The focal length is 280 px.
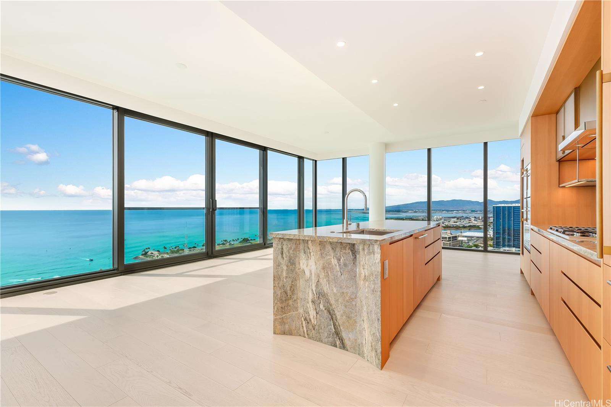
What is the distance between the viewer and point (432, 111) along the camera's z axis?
463 centimetres

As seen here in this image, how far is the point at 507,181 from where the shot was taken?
595 centimetres

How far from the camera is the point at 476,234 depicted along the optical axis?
248 inches

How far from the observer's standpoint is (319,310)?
2145 millimetres

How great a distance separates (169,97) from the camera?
4.29m

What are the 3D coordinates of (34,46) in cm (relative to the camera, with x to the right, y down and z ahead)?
(-276, -161, 291)

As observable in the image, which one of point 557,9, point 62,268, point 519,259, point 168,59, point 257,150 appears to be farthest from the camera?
point 257,150

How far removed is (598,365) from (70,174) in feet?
17.8

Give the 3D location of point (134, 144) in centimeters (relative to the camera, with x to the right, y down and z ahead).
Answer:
(-275, -96, 459)

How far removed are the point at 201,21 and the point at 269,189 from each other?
15.8 ft

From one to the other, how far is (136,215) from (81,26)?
277cm

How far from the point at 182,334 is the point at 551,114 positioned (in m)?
4.54

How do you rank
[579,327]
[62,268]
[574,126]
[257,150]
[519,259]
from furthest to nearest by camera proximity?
[257,150] → [519,259] → [62,268] → [574,126] → [579,327]

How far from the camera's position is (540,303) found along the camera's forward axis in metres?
2.66

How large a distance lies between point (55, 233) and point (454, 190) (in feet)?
24.2

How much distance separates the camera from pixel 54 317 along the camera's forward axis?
2625mm

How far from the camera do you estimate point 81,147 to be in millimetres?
4066

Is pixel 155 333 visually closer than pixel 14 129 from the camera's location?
Yes

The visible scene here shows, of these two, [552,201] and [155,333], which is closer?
[155,333]

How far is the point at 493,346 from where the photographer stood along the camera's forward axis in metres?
2.09

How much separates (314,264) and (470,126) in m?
5.03

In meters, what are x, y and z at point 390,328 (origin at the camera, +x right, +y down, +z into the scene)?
(0.60, 0.88, 2.01)

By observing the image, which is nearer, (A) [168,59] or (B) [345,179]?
(A) [168,59]
